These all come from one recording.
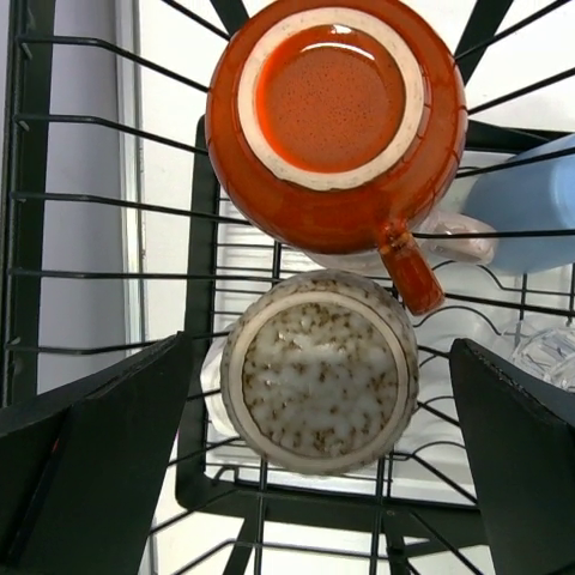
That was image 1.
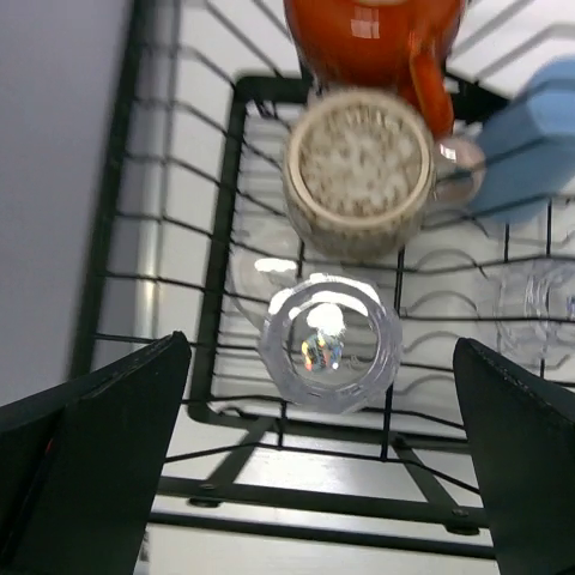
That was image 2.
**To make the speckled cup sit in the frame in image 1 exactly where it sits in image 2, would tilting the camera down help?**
yes

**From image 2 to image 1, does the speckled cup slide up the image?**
no

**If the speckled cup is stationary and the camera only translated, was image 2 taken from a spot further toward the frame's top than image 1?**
no

